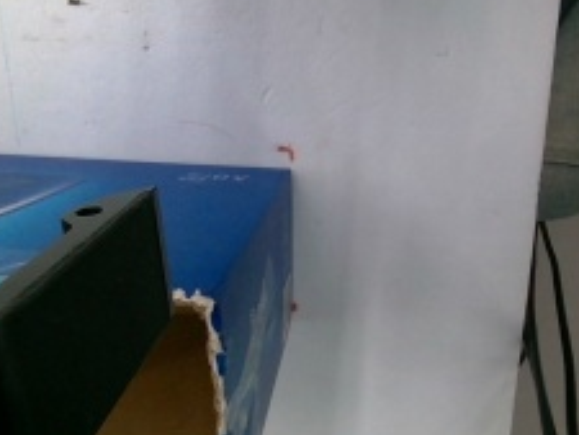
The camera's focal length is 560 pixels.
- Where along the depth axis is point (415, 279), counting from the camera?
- Looks like 33.5 centimetres.
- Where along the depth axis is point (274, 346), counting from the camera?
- Looks like 27.8 centimetres.
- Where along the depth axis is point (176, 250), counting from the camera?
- Looks like 20.6 centimetres.
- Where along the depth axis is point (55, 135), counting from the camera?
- Looks like 34.0 centimetres.
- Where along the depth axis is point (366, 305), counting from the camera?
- Looks like 34.5 centimetres.
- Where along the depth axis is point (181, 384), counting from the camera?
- Looks like 29.3 centimetres.
